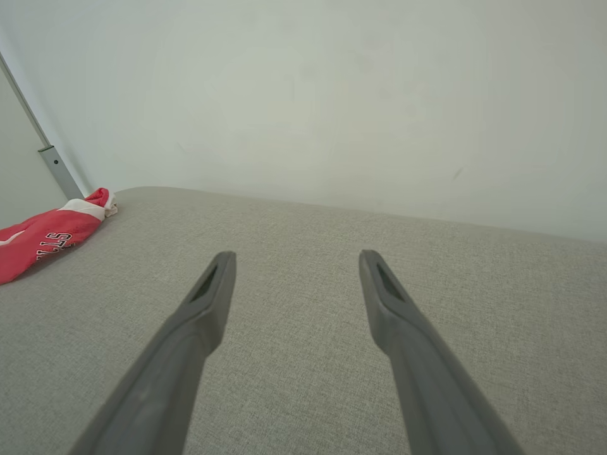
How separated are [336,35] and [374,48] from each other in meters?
0.06

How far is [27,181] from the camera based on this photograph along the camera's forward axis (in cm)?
84.6

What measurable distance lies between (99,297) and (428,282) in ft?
1.01

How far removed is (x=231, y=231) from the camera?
373mm

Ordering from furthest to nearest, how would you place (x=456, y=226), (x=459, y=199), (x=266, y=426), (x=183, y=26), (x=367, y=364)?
(x=183, y=26) > (x=459, y=199) > (x=456, y=226) > (x=367, y=364) > (x=266, y=426)

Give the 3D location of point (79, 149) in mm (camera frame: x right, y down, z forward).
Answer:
(-640, -223, 875)

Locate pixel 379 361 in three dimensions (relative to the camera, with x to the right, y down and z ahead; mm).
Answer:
(51, 90, 207)

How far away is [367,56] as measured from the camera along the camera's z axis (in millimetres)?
422

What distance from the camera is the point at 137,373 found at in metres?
0.06

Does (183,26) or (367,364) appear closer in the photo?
(367,364)

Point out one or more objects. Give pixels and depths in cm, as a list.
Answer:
- folded red garment (11, 249): 35.3 cm

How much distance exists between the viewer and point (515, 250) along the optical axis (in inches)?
11.59

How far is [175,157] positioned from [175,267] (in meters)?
0.47

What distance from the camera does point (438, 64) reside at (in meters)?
0.39

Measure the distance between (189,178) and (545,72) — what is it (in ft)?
2.20

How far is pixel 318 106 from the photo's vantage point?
49.3cm

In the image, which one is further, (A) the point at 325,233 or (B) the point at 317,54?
(B) the point at 317,54

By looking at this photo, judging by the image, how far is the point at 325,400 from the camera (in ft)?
0.63
